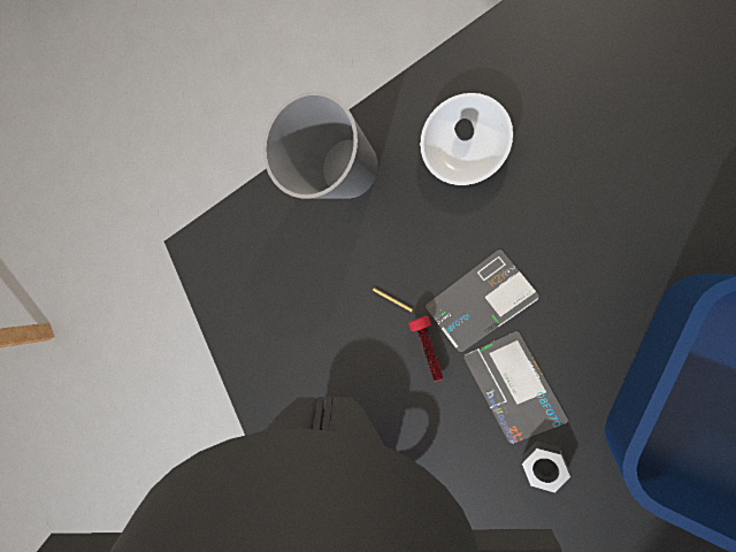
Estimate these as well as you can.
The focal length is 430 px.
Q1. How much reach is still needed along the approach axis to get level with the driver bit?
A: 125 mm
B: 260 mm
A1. B

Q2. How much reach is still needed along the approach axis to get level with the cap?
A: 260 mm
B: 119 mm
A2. A

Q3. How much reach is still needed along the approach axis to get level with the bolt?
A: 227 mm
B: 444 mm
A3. A

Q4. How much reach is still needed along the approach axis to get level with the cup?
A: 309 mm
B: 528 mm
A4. A

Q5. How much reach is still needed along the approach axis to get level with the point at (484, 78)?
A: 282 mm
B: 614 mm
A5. A

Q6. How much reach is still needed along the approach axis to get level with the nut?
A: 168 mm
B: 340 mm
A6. A

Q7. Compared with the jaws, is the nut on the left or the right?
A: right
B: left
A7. A

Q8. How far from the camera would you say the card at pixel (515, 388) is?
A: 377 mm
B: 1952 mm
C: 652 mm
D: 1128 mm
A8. A

